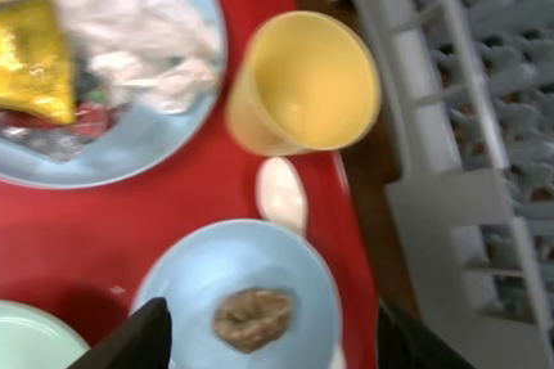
For the fingers to line up with the plate at (149, 135), the hand should shift 8.0 cm left.
Measured along the approach axis, the fingertips are short of the light blue bowl at (243, 253) by 15.2 cm.
With respect to the gripper tips, the lateral displacement of the light blue bowl at (243, 253) is 2.1 cm left.
